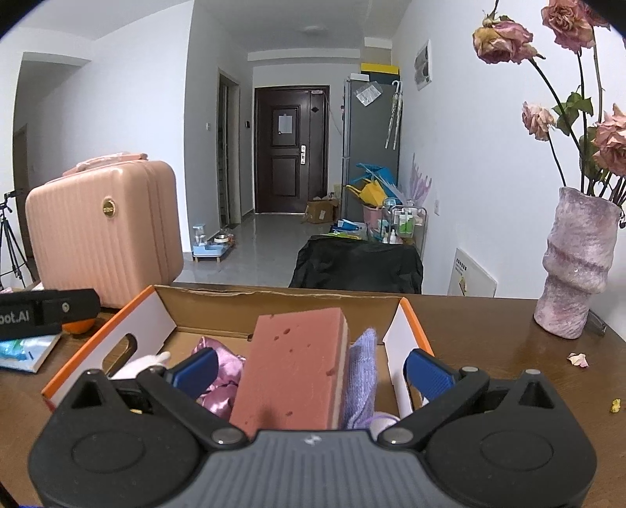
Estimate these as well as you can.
How much distance separates the camera from the cardboard box seen at (164, 313)?
Options: 35.4 centimeters | 74.8 centimeters
35.4 centimeters
Which one is closer to the lens, the spot at (314, 207) or the spot at (177, 333), in this image?
Options: the spot at (177, 333) | the spot at (314, 207)
the spot at (177, 333)
Which of the spot at (160, 173) and the spot at (243, 398) is the camera farther from?
Options: the spot at (160, 173) | the spot at (243, 398)
the spot at (160, 173)
is the spot at (200, 128) closer than 120 centimeters to the camera
Options: No | Yes
No
Give the 3D distance separating the spot at (177, 333) and the cardboard box seen at (164, 313).
Options: 5.3 centimeters | 3.3 centimeters | 2.0 centimeters | 8.8 centimeters
3.3 centimeters
